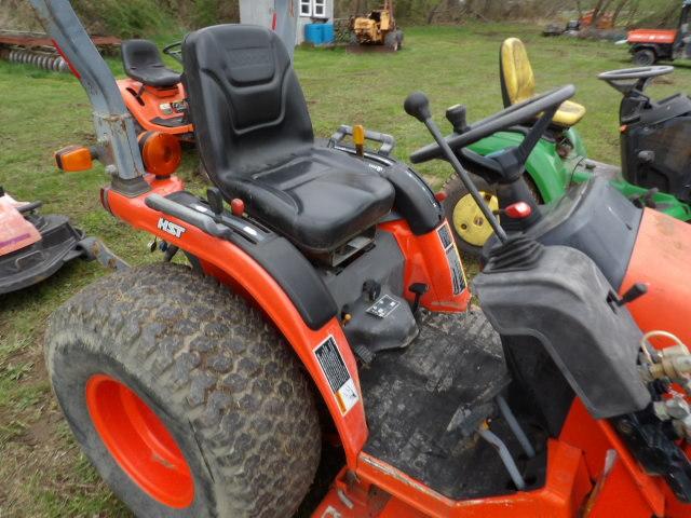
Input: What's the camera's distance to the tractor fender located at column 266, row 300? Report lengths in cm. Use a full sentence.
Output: The camera sees the tractor fender located at column 266, row 300 at a depth of 159.8 cm.
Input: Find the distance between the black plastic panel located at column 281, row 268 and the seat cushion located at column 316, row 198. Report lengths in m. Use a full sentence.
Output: The straight-line distance between the black plastic panel located at column 281, row 268 and the seat cushion located at column 316, row 198 is 0.305 m.
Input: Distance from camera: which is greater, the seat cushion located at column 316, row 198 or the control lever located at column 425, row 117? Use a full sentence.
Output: Between the seat cushion located at column 316, row 198 and the control lever located at column 425, row 117, the one lying at greater depth is the seat cushion.
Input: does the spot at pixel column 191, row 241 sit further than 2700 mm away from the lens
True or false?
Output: false
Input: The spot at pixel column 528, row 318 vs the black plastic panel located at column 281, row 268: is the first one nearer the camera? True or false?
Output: true
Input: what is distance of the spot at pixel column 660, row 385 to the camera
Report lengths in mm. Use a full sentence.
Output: The distance from the camera to the spot at pixel column 660, row 385 is 1265 mm.
